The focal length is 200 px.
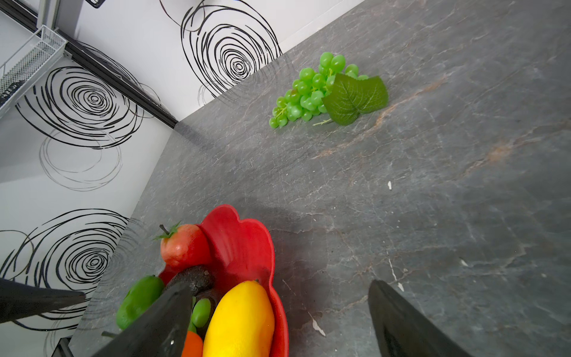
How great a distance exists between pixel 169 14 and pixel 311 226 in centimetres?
65.1

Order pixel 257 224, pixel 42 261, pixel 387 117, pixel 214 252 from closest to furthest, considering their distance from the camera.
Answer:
pixel 257 224
pixel 387 117
pixel 214 252
pixel 42 261

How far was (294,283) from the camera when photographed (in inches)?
8.83

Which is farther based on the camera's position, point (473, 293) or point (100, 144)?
point (100, 144)

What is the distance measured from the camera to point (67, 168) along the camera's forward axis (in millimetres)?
614

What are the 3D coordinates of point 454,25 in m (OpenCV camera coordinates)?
(0.218, -0.176, 0.247)

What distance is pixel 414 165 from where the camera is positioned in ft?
0.666

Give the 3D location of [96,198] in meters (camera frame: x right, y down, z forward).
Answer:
(-0.599, 0.066, 0.655)

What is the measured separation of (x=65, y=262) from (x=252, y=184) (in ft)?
2.152

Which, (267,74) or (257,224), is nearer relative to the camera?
(257,224)

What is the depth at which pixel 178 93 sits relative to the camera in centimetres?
76.5

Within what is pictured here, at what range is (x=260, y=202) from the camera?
317 mm

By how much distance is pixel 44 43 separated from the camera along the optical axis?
57.5cm

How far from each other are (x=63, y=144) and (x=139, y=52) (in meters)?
0.359

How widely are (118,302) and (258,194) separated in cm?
42.9

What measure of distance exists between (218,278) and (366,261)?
0.687 feet

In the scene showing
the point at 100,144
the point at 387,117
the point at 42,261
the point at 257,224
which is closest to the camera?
the point at 257,224

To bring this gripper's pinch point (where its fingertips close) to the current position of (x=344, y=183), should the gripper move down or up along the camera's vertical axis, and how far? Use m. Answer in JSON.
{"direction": "up", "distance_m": 0.043}

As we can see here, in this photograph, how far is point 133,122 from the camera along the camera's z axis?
2.539ft

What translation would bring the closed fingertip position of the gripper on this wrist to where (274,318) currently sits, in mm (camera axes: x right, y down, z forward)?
(-4, 79, 100)

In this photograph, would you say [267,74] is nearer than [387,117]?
No

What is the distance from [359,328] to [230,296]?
0.122 m

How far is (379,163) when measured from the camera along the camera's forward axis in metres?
0.227

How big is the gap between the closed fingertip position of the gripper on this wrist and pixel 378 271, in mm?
131

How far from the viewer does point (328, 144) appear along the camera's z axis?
0.935ft

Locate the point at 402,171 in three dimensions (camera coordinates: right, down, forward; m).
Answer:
(0.129, -0.006, 0.208)

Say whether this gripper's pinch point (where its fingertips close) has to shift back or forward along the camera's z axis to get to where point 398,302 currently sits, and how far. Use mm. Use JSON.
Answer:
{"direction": "back", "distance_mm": 19}
